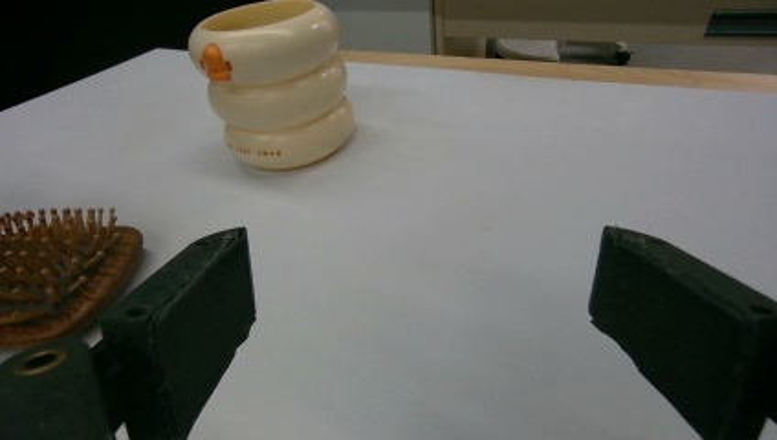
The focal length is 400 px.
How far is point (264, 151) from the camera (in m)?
0.283
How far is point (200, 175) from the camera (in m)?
0.313
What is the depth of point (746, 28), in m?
1.063
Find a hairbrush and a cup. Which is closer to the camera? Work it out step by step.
Hairbrush: at (63, 266), depth: about 20.8 cm
Cup: at (275, 83), depth: about 26.0 cm
Compare the depths: 20.8 < 26.0
Closer to the camera: hairbrush
